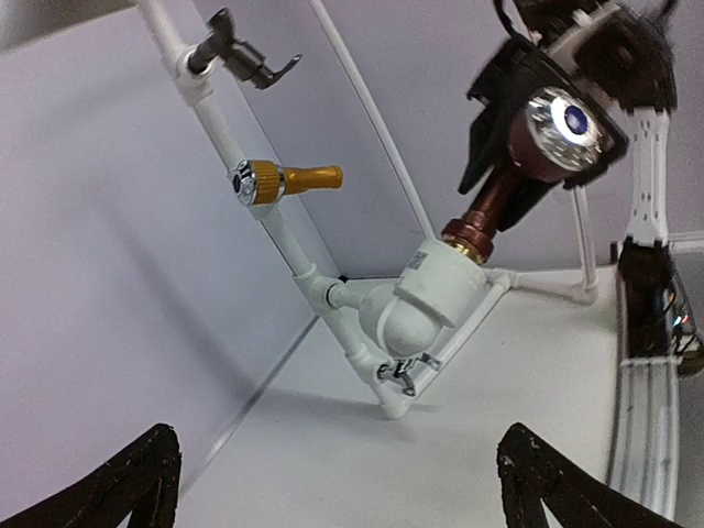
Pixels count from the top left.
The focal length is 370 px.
Q: I need to know which of pixel (113, 257) and pixel (30, 272) is farther from the camera.
A: Pixel (113, 257).
Q: How far does pixel (518, 116) lie from the point of view of this shot?
A: 149 mm.
Q: What distance is pixel (629, 122) from the camera at?
A: 397 mm.
Q: Tell me the distance from the viewpoint to pixel (25, 132).
A: 496 mm.
